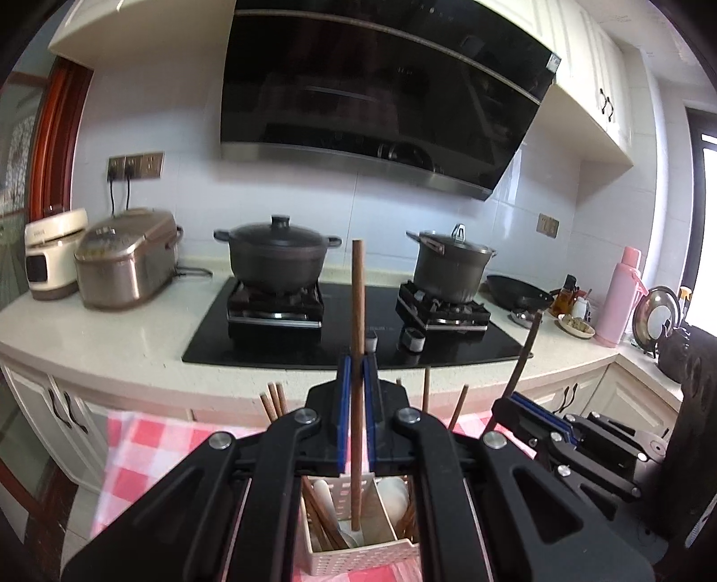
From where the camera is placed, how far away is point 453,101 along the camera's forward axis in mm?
600

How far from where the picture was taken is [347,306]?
73.1 centimetres

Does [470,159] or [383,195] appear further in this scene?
[383,195]

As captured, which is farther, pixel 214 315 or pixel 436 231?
pixel 436 231

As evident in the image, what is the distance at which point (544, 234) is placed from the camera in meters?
1.12

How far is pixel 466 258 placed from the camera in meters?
0.64

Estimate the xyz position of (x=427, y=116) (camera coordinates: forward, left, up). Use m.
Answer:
(0.641, -0.195, 0.498)

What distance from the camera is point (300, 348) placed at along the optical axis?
1.692 feet

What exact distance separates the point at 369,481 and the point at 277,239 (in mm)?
464

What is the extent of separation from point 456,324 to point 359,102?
641 millimetres

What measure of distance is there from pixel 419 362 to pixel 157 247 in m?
0.67

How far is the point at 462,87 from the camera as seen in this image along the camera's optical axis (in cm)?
56.0

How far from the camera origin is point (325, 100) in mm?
580

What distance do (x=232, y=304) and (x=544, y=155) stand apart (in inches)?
55.17

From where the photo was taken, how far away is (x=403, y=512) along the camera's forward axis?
21.9 cm

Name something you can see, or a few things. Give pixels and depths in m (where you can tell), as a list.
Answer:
- counter [112, 340]
- white slotted utensil holder [359, 553]
- pink flask [623, 296]
- brown wooden chopstick [357, 314]: 0.133 m
- rice cooker [126, 260]: 0.454 m

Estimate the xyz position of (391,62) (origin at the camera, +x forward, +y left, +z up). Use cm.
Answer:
(50.4, -8.5, 58.0)

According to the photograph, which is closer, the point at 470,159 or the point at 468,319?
the point at 468,319
